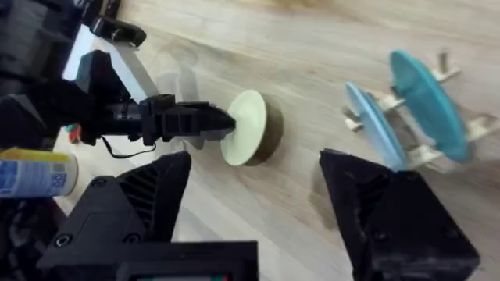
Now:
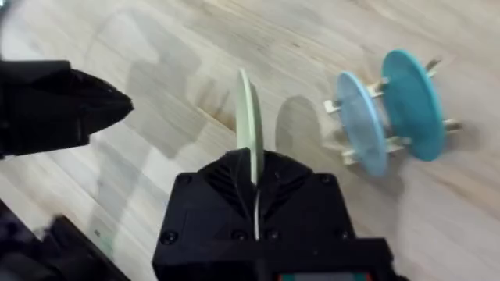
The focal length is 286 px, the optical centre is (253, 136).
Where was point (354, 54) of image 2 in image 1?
[370, 69]
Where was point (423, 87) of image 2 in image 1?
[422, 80]
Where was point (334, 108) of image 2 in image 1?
[356, 124]
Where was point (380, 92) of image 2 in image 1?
[401, 99]
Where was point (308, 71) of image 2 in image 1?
[327, 94]
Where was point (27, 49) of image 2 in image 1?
hidden
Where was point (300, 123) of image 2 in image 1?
[327, 145]
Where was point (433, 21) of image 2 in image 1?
[446, 19]
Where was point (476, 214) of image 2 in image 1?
out of view
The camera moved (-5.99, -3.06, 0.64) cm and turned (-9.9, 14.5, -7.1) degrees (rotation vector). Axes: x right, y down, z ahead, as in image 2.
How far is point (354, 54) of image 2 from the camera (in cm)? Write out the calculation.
Same point in image 1: (370, 69)
Lens distortion: small
Corrected for the turn = (370, 69) rotated by (9.9, -14.5, 7.1) degrees = (306, 32)
Parallax in x = 306 − 354 = -48 px
Pixels from centre = 306 − 253 = 53 px
Depth = (focal length × move right − pixels from centre × move ahead) ÷ parallax = (286 × (-5.99) − 53 × 0.64) ÷ (-48) = (-1713.14 − 33.92) ÷ (-48) = -1747.06 ÷ (-48) = 36.4 cm
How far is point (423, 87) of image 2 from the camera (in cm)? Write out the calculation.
Same point in image 1: (422, 80)
Lens distortion: small
Corrected for the turn = (422, 80) rotated by (9.9, -14.5, 7.1) degrees = (348, 52)
Parallax in x = 348 − 423 = -75 px
Pixels from centre = 348 − 253 = 95 px
Depth = (focal length × move right − pixels from centre × move ahead) ÷ parallax = (286 × (-5.99) − 95 × 0.64) ÷ (-75) = (-1713.14 − 60.8) ÷ (-75) = -1773.94 ÷ (-75) = 23.7 cm
